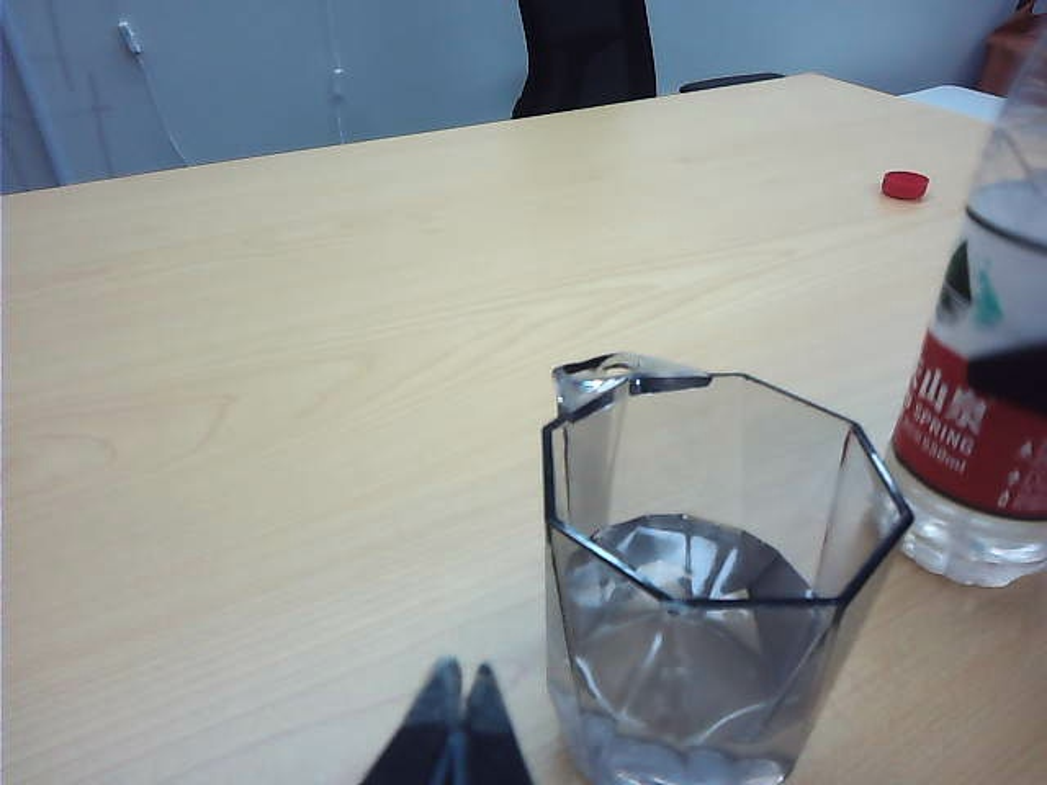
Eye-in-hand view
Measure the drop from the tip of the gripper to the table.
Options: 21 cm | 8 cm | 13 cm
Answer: 13 cm
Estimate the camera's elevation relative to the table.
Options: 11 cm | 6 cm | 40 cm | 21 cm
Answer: 21 cm
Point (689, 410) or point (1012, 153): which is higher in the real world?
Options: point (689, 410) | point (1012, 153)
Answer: point (1012, 153)
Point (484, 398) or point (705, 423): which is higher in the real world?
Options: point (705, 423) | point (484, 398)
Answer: point (705, 423)
